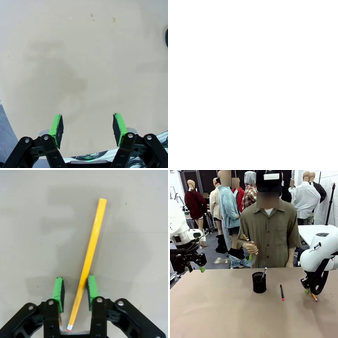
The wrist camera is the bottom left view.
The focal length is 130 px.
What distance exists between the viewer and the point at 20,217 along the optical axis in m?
0.122

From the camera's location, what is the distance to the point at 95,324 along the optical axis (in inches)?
3.01

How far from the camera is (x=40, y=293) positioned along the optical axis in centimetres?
15.3

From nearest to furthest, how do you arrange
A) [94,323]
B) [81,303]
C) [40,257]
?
[94,323] < [40,257] < [81,303]

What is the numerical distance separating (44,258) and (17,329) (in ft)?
0.276

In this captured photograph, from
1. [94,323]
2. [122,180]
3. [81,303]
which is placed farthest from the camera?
[81,303]

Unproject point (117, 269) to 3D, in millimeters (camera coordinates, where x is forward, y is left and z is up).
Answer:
(147, -40, -18)

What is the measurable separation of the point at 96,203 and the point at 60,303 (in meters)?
0.102

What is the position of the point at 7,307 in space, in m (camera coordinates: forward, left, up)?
(0.160, 0.117, -0.083)

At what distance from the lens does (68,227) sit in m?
0.129

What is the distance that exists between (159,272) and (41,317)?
15.2 cm

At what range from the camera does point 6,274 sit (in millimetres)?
142

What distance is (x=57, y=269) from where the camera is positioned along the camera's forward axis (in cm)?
14.3

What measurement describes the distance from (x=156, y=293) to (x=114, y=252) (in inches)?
3.87

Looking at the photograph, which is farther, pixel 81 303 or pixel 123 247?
pixel 81 303

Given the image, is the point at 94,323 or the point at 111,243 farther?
the point at 111,243

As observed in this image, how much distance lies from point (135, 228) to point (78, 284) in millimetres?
90

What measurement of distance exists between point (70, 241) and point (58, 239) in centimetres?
1.2

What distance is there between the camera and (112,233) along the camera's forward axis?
0.133m

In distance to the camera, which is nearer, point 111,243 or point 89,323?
point 111,243

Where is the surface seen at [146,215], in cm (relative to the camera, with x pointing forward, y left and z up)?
(12.8, -7.1, 4.3)

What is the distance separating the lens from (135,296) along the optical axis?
0.162 meters

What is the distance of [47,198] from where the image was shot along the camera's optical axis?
4.65 inches
